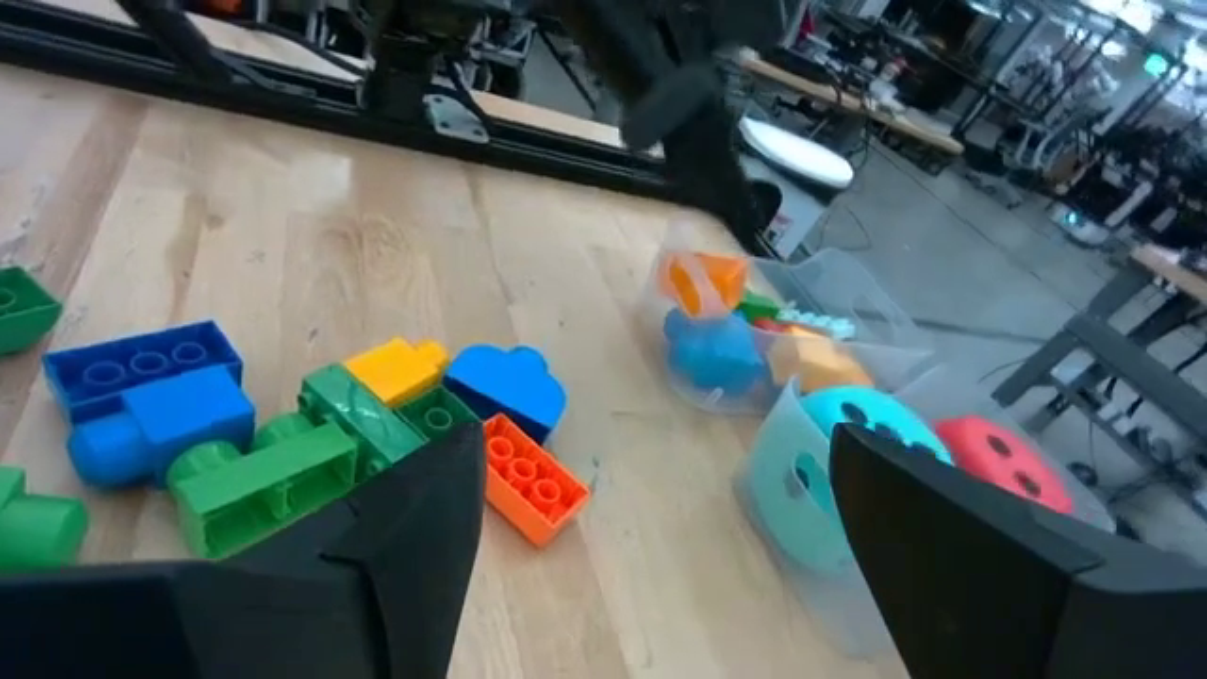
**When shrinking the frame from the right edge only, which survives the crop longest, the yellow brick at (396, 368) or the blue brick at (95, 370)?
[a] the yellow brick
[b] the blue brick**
b

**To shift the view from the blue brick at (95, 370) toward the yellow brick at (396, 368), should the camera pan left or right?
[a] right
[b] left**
a

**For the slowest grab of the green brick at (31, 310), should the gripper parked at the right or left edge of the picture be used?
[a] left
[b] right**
b

